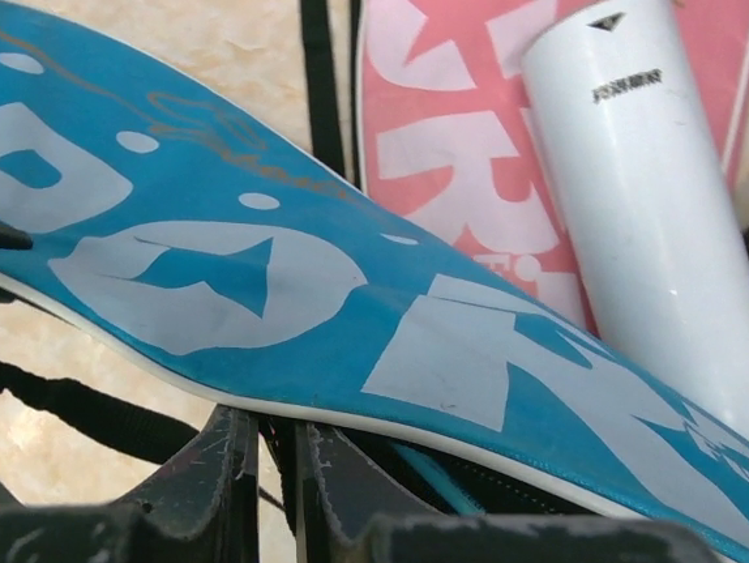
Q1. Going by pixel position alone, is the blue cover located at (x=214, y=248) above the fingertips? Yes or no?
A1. yes

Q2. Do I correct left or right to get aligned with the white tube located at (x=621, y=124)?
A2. right

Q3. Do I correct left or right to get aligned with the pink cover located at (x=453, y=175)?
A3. right

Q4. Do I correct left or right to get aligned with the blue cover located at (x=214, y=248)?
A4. left

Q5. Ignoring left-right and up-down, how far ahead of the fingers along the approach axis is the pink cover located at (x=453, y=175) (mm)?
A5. 169

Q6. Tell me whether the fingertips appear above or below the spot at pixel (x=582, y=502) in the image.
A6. above

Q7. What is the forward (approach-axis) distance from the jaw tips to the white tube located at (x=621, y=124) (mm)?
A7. 133

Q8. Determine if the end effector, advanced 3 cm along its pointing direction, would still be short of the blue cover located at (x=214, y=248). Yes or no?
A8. yes

